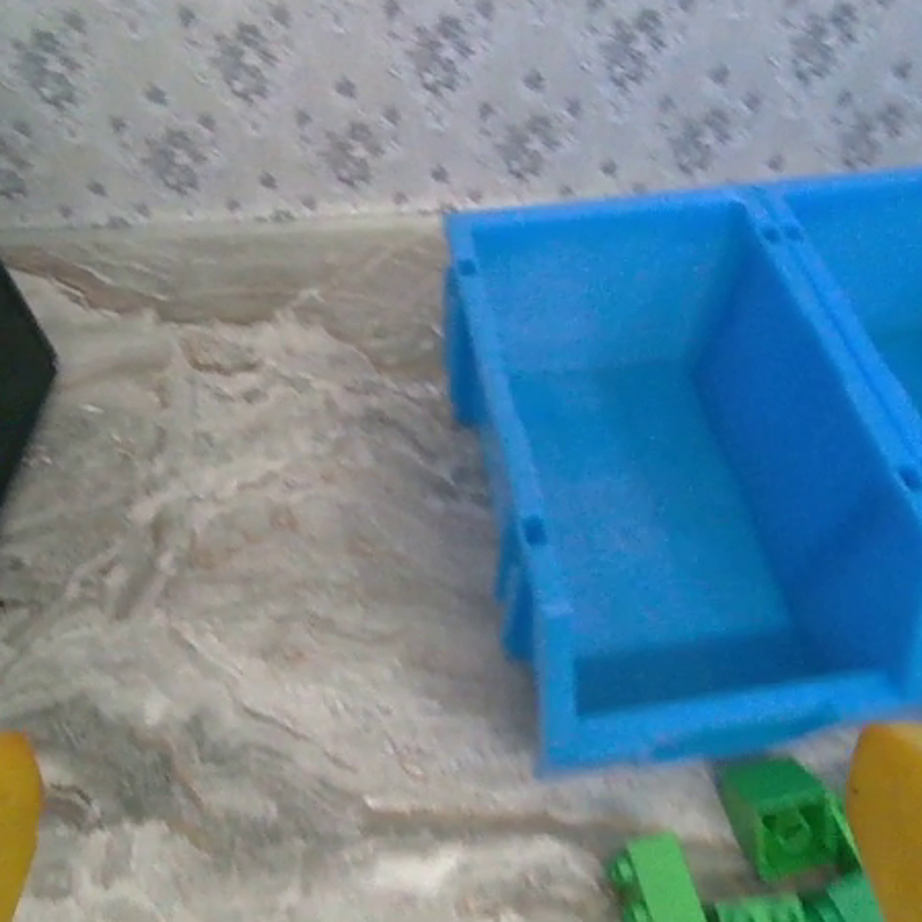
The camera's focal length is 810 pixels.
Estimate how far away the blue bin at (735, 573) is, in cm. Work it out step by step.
True span ≈ 24.8 cm
Opposite edges: (663, 197), (780, 740)
Apparent span = √((780 − 663)² + (740 − 197)²) = 555 px
Depth = focal length × true span ÷ apparent span = 810 × 24.8 ÷ 555 = 36.2 cm
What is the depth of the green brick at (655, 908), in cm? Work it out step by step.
True span ≈ 3.0 cm
Opposite edges: (623, 920), (697, 894)
Apparent span = √((697 − 623)² + (920 − 894)²) = 78 px
Depth = focal length × true span ÷ apparent span = 810 × 3.0 ÷ 78 = 31.2 cm
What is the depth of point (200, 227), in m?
0.548
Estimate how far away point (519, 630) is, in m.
0.353
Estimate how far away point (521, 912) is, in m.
0.317
